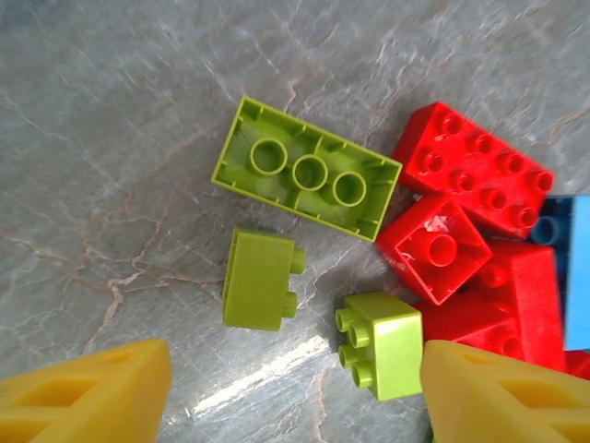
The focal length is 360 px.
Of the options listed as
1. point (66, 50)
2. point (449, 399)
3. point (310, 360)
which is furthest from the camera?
point (310, 360)

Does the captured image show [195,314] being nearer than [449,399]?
No

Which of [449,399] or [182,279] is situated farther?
[182,279]

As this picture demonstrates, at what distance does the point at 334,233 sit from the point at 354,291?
2.8cm

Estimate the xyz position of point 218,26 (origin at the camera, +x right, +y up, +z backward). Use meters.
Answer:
(-0.028, 0.077, -0.141)

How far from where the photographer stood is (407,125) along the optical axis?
159 mm

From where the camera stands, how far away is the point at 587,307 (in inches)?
5.78

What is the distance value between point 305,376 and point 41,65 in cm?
16.0

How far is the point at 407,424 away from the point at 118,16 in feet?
0.699

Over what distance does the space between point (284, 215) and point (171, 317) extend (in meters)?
0.062

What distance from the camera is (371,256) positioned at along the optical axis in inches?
6.33

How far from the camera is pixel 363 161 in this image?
0.143m

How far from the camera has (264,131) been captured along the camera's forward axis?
0.448 feet

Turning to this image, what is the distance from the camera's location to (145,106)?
13.8 centimetres

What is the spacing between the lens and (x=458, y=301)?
5.85 inches

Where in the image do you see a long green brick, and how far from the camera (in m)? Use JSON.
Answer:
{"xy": [307, 169], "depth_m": 0.139}

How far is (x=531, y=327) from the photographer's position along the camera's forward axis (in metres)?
0.142

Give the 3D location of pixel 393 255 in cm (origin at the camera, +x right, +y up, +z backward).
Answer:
(4.0, -1.3, -14.3)
